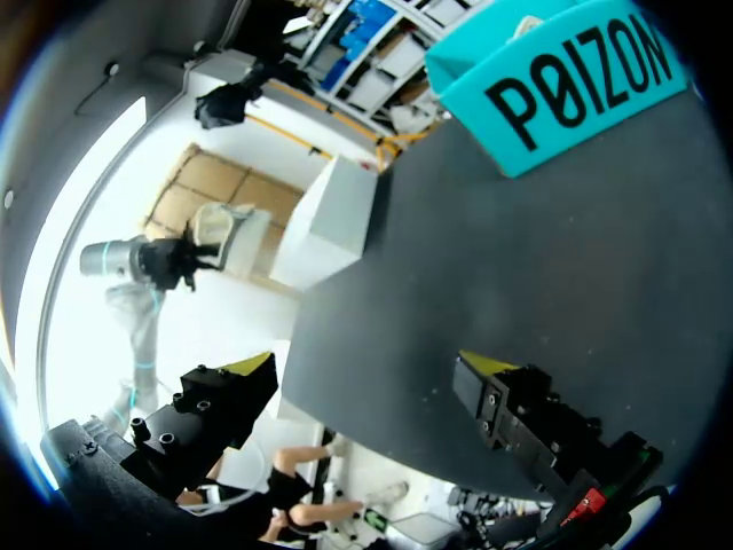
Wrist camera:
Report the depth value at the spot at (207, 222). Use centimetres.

Around 35.2 centimetres

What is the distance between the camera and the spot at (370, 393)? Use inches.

Around 14.1 inches

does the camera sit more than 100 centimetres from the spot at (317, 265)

No

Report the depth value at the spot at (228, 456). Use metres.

Around 1.065 metres

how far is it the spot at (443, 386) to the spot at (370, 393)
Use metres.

Around 0.147 metres

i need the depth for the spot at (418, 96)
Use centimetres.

Around 172.8 centimetres

